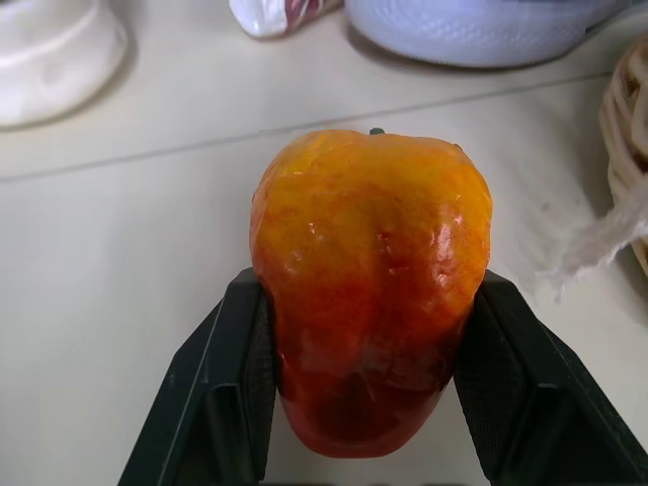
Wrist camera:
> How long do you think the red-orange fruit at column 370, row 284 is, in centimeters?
6.6 cm
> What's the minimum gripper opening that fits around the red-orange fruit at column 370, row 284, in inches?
1.5 in
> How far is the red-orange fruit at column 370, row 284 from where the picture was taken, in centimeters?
6.9 cm
